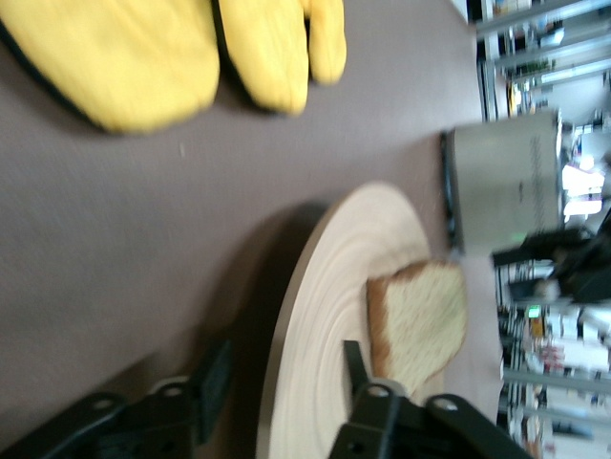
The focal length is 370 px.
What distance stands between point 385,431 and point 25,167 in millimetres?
136

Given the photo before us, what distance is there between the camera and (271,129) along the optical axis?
236 millimetres

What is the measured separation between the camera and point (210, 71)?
166 mm

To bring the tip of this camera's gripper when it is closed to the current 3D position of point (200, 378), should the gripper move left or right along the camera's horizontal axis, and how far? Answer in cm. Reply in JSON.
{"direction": "left", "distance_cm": 2.6}

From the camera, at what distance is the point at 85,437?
0.095 meters

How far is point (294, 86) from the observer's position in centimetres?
21.5

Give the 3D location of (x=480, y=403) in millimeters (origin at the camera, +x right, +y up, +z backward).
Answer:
(415, -408, -885)

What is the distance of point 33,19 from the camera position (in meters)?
0.111

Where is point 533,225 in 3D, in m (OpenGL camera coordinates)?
(0.377, 0.014, -0.617)

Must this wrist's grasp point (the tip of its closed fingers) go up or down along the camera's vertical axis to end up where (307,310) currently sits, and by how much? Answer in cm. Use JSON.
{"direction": "up", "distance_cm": 2.1}

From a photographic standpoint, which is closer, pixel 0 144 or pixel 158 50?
pixel 0 144

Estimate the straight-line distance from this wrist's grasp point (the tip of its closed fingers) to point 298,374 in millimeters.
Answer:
37

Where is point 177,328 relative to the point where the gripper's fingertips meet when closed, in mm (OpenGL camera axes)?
(-50, 19, -5)

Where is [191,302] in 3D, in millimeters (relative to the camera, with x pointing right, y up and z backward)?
(-56, -33, -177)

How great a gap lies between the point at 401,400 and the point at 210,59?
0.159 meters

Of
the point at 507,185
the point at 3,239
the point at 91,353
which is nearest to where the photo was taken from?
the point at 3,239

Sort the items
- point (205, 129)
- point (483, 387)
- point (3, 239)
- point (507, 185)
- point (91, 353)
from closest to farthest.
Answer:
point (3, 239), point (91, 353), point (205, 129), point (507, 185), point (483, 387)

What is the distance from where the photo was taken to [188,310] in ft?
0.573

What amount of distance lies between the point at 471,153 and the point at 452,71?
0.296 m

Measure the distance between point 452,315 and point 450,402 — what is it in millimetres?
268

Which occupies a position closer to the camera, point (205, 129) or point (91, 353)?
point (91, 353)

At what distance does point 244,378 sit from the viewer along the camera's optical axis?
0.204 meters

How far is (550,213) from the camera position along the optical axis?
597 mm

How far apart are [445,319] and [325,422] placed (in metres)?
0.166

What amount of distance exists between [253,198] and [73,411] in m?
0.139

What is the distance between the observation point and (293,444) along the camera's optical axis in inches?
7.76

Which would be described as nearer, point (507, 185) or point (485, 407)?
point (507, 185)
